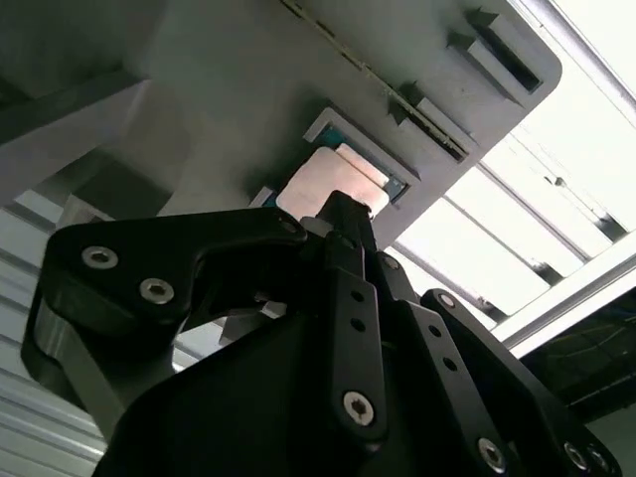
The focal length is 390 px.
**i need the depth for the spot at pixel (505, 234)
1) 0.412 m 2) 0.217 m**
2

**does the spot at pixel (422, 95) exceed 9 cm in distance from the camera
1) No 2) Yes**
2

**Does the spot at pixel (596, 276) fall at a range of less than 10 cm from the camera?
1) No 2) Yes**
1

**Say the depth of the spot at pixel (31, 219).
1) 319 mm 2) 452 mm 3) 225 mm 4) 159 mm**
3

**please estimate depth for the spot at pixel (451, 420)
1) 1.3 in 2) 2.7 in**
2

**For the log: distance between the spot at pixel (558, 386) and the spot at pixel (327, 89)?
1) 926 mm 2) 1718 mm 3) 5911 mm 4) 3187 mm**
2

